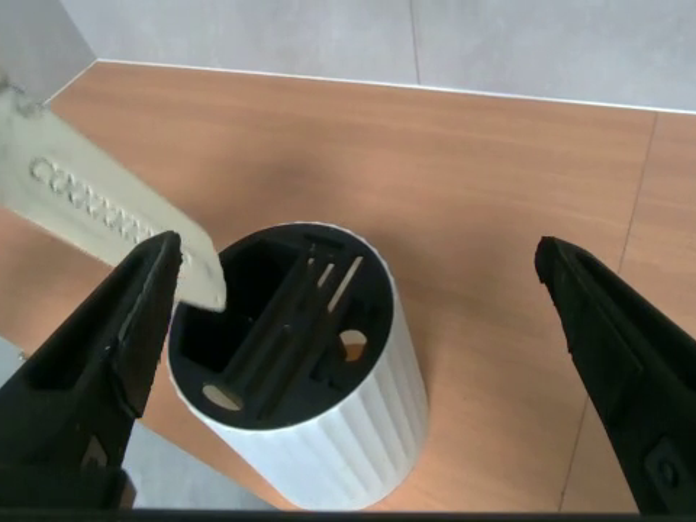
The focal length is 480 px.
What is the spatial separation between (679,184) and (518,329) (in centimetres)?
25.7

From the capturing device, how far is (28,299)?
0.636 meters

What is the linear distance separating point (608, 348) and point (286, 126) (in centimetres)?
72.2

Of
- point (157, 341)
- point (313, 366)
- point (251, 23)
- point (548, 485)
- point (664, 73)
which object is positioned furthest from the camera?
point (251, 23)

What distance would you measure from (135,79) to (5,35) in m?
0.247

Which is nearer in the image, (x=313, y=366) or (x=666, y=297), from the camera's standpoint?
(x=313, y=366)

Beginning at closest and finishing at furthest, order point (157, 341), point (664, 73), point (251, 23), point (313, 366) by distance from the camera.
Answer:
point (157, 341) → point (313, 366) → point (664, 73) → point (251, 23)

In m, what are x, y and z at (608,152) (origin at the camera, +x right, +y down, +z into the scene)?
(0.309, -0.129, 0.577)

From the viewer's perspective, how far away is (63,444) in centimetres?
6.5

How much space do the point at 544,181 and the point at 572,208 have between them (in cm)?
5.0

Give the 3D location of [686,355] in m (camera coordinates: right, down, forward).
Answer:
(0.059, 0.016, 0.085)

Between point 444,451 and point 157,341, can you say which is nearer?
point 157,341

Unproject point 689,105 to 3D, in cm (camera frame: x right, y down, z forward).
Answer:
(40.9, -18.8, 58.4)

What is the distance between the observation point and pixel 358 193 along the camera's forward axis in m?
0.627

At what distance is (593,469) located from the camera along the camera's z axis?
377mm

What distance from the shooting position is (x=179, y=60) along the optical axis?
94.4 centimetres

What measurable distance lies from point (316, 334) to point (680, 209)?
1.466 feet

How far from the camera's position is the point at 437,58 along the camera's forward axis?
692 mm

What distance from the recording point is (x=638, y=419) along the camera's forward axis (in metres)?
0.085

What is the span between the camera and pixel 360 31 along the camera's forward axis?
0.709m

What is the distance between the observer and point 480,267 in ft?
1.686

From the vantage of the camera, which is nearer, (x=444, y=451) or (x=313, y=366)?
(x=313, y=366)

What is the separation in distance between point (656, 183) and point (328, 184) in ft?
1.264
